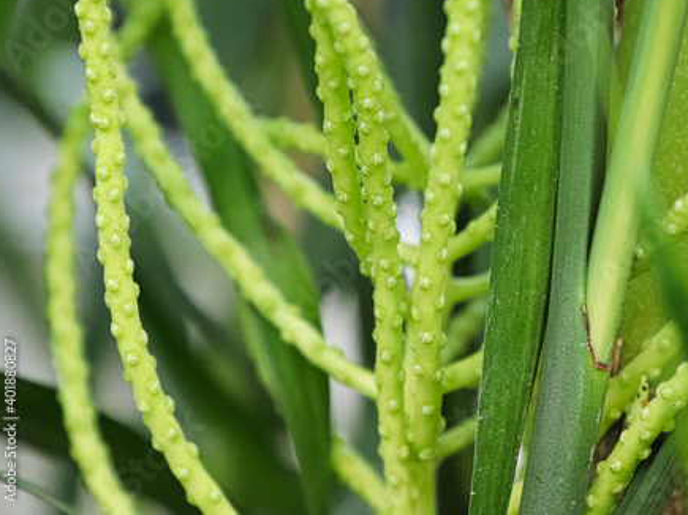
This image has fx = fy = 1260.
How far off is the spot at pixel 532,210 from whoever took this picture?
[A] 228 millimetres [B] 131 millimetres [C] 398 millimetres
[A]
I want to know how far the green flower stem at 70,327 is from the camera.
[A] 285 millimetres [B] 186 millimetres [C] 121 millimetres [D] 79 millimetres
[A]
Can you tell how far the spot at pixel 109,171 is from the camera?
[A] 333 millimetres [B] 156 millimetres [C] 228 millimetres [D] 487 millimetres
[C]
Under 540 millimetres from the camera, the spot at pixel 589,180?
[A] No [B] Yes
[B]
